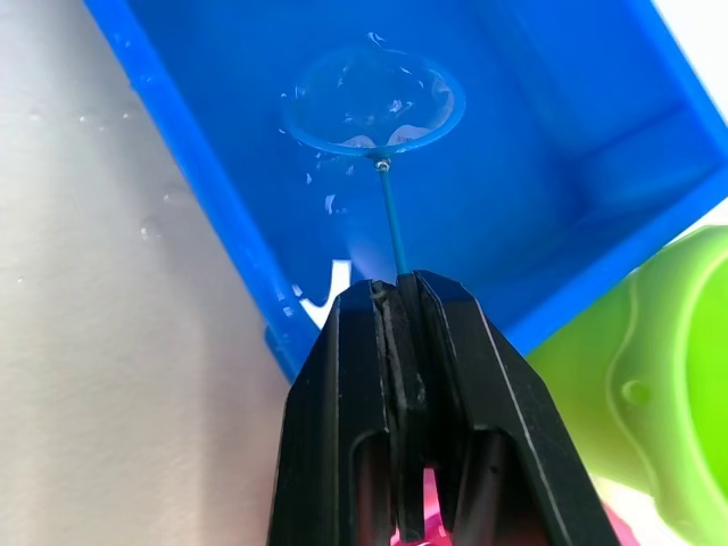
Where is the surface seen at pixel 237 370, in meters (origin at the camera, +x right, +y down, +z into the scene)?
(-0.048, 0.039, 0.170)

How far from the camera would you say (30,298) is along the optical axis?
0.158m

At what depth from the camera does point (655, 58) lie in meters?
0.181

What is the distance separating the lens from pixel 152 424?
0.161 m

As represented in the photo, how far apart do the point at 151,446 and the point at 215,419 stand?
24 millimetres

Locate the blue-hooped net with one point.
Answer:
[374, 105]

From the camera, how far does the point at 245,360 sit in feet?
0.563

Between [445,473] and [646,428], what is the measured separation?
10.7 centimetres

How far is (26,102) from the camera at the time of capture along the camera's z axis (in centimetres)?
16.7

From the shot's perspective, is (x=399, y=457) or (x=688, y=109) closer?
(x=399, y=457)

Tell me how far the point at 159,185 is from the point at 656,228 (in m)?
0.191

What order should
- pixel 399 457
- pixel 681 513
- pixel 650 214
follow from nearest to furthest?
1. pixel 399 457
2. pixel 681 513
3. pixel 650 214

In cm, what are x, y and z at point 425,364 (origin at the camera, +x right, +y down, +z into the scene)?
(0.9, 1.4, 6.8)

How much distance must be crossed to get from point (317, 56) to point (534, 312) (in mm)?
143

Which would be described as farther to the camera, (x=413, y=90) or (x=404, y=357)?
(x=413, y=90)

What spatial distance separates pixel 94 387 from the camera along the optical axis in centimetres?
15.9

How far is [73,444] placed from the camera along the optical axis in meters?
0.154

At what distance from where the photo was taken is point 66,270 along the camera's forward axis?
16.3 cm
